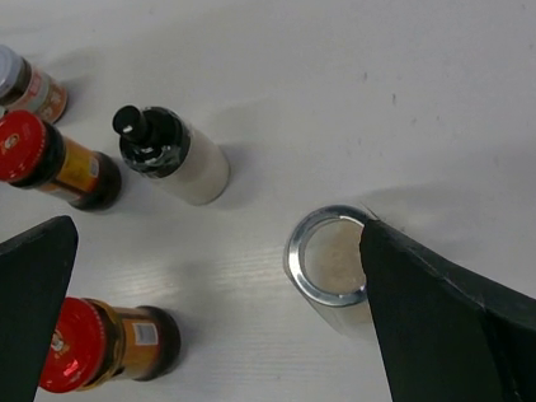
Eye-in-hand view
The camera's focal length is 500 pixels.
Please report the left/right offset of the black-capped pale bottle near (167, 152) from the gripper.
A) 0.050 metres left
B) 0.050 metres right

A

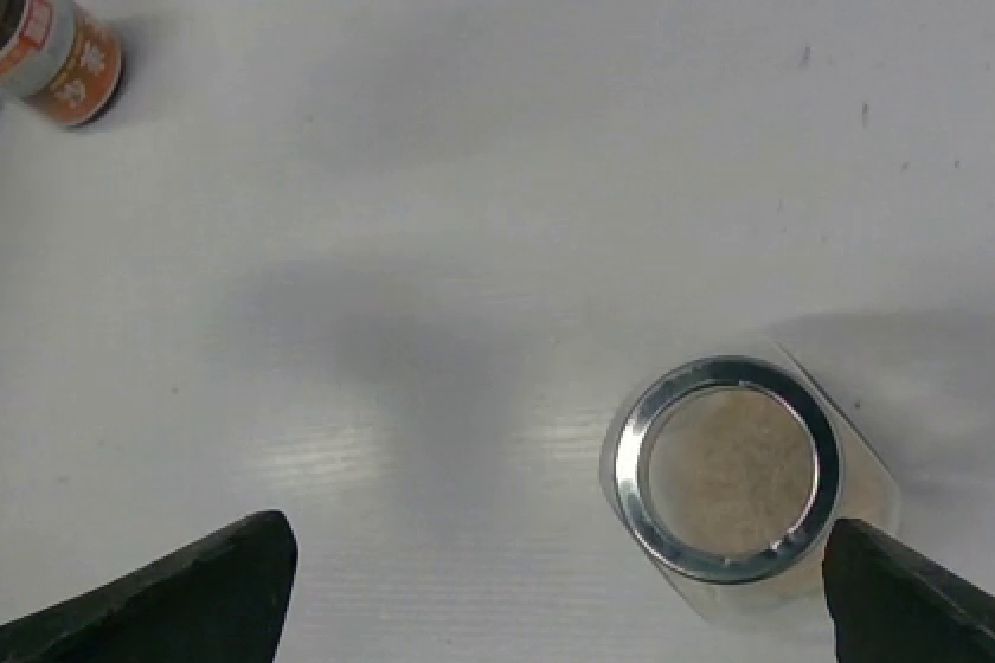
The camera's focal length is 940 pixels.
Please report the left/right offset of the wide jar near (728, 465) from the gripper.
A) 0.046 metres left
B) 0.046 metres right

B

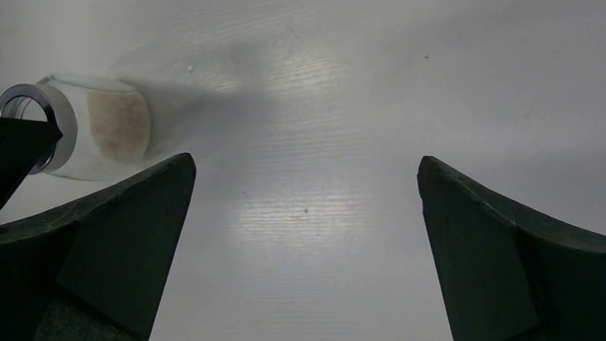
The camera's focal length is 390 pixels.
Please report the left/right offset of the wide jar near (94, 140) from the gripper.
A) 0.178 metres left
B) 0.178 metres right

A

